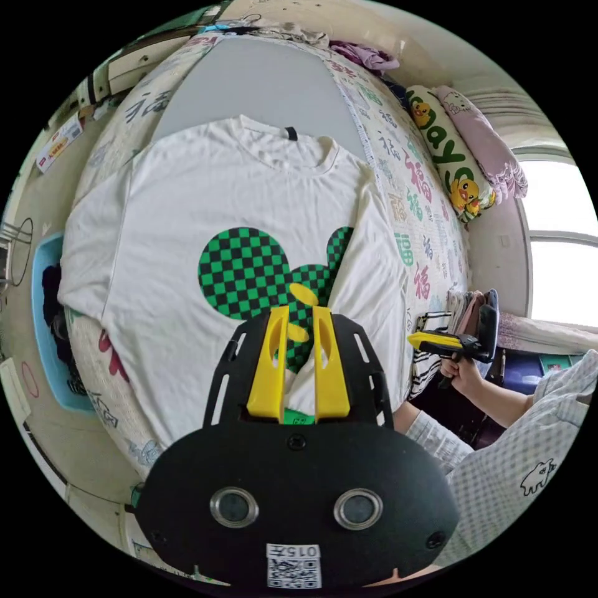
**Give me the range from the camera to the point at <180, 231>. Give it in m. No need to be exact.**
0.17 meters

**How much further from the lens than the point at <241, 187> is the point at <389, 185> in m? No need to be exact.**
0.18 meters

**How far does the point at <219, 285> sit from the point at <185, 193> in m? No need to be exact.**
0.13 meters

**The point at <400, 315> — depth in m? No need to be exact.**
0.40 meters

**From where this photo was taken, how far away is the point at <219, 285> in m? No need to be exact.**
0.20 meters

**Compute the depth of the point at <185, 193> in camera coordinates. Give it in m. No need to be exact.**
0.17 meters

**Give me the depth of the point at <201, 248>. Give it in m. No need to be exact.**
0.18 meters

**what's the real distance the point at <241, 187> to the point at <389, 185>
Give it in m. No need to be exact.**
0.40 meters

